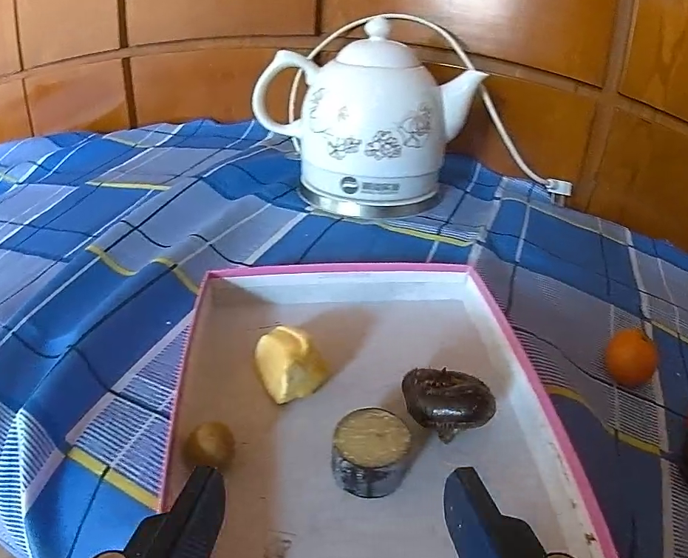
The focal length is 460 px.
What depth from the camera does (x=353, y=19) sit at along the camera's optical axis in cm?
54.5

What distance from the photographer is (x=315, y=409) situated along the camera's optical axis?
0.239 m

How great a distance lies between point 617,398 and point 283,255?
0.282 metres

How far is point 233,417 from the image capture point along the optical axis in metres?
0.232

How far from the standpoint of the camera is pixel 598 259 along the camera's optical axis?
419 millimetres

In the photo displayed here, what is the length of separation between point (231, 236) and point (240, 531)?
0.269m

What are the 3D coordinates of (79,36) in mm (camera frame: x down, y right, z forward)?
(-504, -503, 692)

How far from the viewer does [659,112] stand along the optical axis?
444mm

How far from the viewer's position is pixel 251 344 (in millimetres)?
281

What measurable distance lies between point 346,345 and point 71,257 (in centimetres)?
28.6

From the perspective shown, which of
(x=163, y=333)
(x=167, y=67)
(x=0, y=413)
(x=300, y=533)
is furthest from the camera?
(x=167, y=67)

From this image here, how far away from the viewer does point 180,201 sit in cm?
43.5

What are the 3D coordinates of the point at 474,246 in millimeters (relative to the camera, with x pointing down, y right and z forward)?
(-31, 113, 386)

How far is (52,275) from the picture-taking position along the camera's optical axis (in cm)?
35.6

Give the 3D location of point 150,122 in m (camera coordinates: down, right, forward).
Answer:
(-0.300, -0.349, 0.753)

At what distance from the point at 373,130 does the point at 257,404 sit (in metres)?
0.271

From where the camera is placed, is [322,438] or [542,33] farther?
[542,33]

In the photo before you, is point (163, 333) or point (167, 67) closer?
point (163, 333)

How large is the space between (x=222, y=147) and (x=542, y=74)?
0.446 metres

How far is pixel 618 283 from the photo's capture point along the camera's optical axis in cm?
38.5

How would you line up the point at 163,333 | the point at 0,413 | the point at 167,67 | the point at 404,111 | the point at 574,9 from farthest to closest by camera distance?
the point at 167,67
the point at 574,9
the point at 404,111
the point at 163,333
the point at 0,413

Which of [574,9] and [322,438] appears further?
[574,9]

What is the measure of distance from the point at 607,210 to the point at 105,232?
59.4cm
